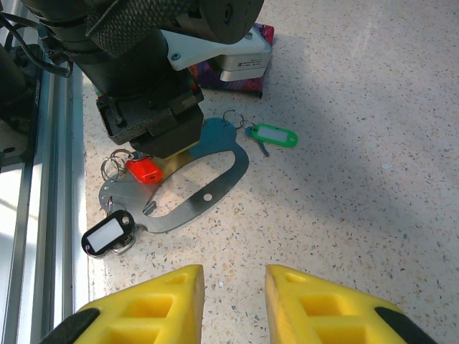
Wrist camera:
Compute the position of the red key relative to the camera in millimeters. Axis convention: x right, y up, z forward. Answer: -76, 3, 250
